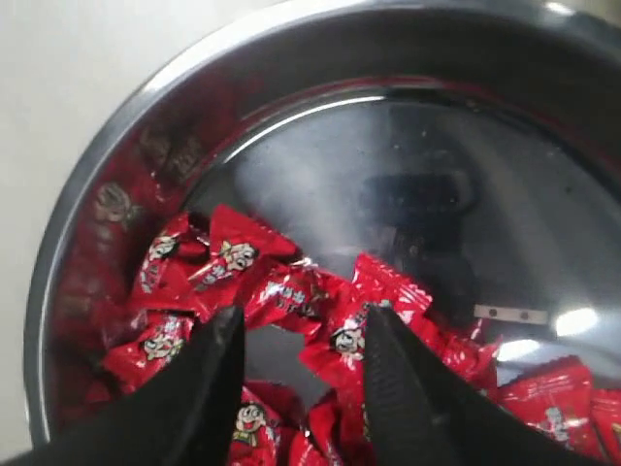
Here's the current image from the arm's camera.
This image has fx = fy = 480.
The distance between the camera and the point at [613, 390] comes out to 15.2 centimeters.
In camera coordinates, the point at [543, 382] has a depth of 14.6 centimeters.
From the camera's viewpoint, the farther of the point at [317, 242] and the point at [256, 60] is the point at [317, 242].
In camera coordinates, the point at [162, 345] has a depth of 16.7 centimeters.
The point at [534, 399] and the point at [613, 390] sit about 2.9 centimeters from each other.
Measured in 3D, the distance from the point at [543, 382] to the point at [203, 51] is 14.2 centimeters.
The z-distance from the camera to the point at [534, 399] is 14.6 centimeters.
